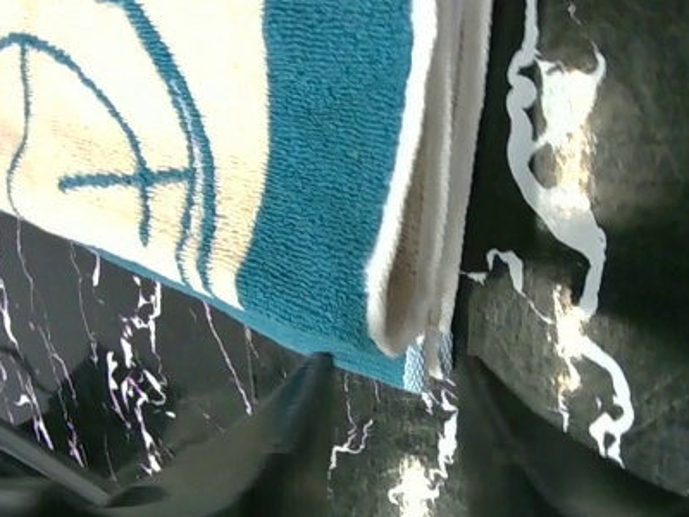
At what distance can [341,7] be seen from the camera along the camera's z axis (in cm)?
15.3

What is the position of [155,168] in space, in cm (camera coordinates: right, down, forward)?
(-5.8, -2.8, 21.5)

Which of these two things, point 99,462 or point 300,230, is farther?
point 99,462

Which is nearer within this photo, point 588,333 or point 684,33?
point 684,33

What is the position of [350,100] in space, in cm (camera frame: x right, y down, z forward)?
(0.2, -3.6, 15.8)

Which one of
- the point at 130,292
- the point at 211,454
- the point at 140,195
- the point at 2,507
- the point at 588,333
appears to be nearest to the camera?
the point at 2,507

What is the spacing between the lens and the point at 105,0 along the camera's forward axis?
216 millimetres

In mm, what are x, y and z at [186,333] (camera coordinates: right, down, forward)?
(-63, 30, 278)

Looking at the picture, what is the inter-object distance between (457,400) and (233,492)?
12.7 cm

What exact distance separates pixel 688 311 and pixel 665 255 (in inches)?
0.52

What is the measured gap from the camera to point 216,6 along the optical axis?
0.182 metres

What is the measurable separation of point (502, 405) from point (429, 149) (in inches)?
2.49

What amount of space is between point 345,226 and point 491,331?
50mm

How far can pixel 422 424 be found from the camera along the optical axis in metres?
0.205

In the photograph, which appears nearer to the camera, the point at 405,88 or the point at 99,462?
the point at 405,88

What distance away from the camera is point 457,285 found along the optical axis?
0.181 m

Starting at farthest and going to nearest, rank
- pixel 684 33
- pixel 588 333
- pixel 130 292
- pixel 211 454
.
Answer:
pixel 130 292 → pixel 588 333 → pixel 684 33 → pixel 211 454

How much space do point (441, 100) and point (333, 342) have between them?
6.9 cm

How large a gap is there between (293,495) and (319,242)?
8.2 centimetres

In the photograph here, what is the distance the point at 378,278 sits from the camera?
15.4cm

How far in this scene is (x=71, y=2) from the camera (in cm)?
22.9

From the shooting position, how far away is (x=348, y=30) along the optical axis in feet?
0.502

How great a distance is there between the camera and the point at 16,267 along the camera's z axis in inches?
14.54
